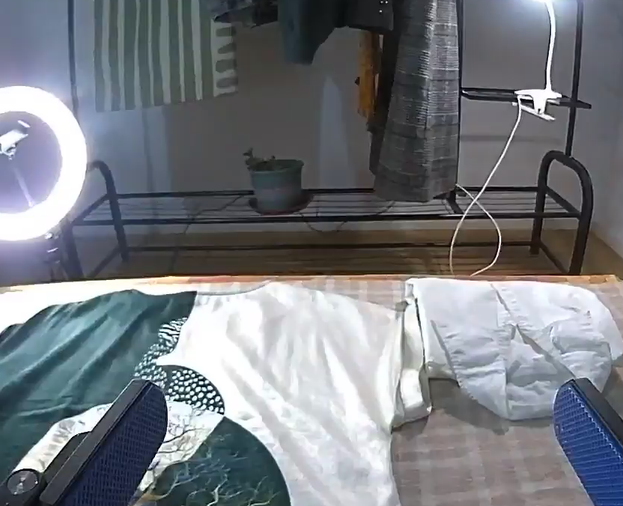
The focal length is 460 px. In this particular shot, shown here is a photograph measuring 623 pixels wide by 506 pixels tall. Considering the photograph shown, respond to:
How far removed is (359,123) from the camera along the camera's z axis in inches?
59.29

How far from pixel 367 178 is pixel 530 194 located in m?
0.580

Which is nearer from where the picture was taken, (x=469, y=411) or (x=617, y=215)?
(x=469, y=411)

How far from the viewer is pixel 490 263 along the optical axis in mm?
1346

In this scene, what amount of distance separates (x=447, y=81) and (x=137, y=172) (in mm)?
1178

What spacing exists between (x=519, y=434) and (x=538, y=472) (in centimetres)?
5.0

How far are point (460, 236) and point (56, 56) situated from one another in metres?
1.480

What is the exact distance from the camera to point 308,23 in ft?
2.695

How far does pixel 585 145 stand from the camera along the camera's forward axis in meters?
1.426

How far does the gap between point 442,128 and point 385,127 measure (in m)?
0.130

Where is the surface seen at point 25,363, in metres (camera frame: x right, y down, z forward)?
(-0.375, 0.142, 0.503)

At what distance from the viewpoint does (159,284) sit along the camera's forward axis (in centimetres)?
69.0

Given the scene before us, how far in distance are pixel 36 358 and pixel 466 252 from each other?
1.258 m

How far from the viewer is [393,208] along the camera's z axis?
4.170ft

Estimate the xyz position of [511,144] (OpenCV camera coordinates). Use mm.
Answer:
(701, -386, 1488)

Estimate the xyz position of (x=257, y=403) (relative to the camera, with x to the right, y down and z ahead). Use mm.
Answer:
(-57, 152, 449)

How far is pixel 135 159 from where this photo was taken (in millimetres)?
1599

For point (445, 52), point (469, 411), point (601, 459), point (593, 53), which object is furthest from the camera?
point (593, 53)

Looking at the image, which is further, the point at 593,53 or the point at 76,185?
the point at 593,53

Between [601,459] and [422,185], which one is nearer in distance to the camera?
[601,459]

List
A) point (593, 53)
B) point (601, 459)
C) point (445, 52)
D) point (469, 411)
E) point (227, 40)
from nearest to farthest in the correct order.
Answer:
1. point (601, 459)
2. point (469, 411)
3. point (445, 52)
4. point (227, 40)
5. point (593, 53)

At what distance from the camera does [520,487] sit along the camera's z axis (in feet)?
1.060

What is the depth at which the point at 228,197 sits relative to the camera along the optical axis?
4.313 feet
